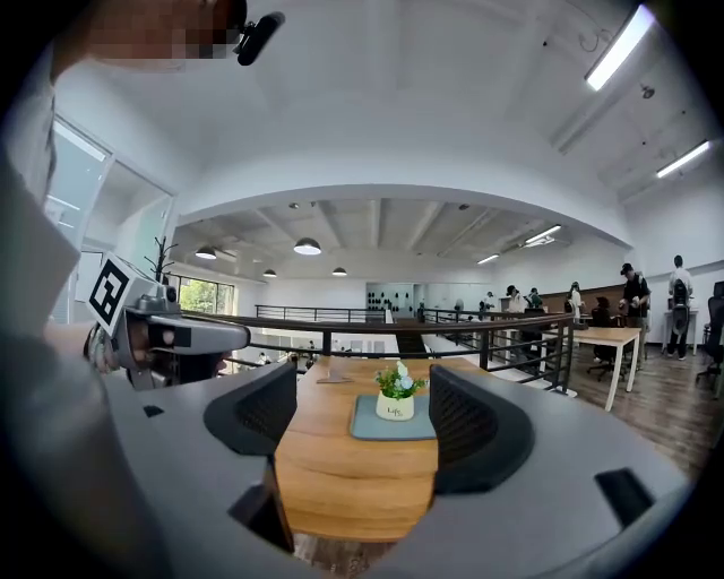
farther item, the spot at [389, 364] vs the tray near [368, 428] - the spot at [389, 364]
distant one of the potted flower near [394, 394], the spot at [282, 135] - the spot at [282, 135]
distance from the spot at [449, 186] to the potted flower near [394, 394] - 1.6 m
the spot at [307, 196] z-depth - 1.5 m
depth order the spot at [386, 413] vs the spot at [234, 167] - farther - the spot at [234, 167]
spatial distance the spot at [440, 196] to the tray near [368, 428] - 1.8 m
